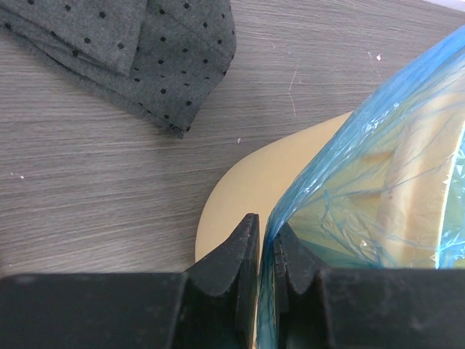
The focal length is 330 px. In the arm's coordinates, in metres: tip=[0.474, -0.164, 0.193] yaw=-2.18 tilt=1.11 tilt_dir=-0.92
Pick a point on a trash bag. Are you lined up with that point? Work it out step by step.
Trash bag: pixel (442, 185)
Spot straight below the gripper: (167, 225)
Offset right in the image: about 0.026 m
Offset up in the image: about 0.010 m
Image right, in the arm's axes = (cos(yaw), sin(yaw)) = (cos(-2.18), sin(-2.18)) = (-0.572, -0.820)
Image up, in the arm's axes = (-sin(yaw), cos(yaw)) = (0.820, -0.572)
Move = offset right * image right + offset up * image up = 0.026 * (-0.572, -0.820) + 0.010 * (0.820, -0.572) = (-0.007, -0.027) m
Goal = tip + move = (0.474, -0.164) + (-0.007, -0.027) = (0.467, -0.191) m
Distance to move = sqrt((-0.007)^2 + (-0.027)^2) = 0.028 m
Lined up (within 0.02 m)? 0.028 >= 0.02, so no
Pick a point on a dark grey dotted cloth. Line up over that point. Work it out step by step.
Dark grey dotted cloth: pixel (144, 50)
Spot straight below the gripper: (167, 225)
Offset right in the image: about -0.035 m
Offset up in the image: about 0.141 m
Image right, in the arm's axes = (cos(yaw), sin(yaw)) = (cos(-2.18), sin(-2.18)) = (-0.572, -0.820)
Image up, in the arm's axes = (-sin(yaw), cos(yaw)) = (0.820, -0.572)
Move = offset right * image right + offset up * image up = -0.035 * (-0.572, -0.820) + 0.141 * (0.820, -0.572) = (0.136, -0.052) m
Goal = tip + move = (0.474, -0.164) + (0.136, -0.052) = (0.610, -0.216) m
Distance to move = sqrt(0.136^2 + (-0.052)^2) = 0.146 m
Already lined up (within 0.02 m)? 0.146 >= 0.02, so no
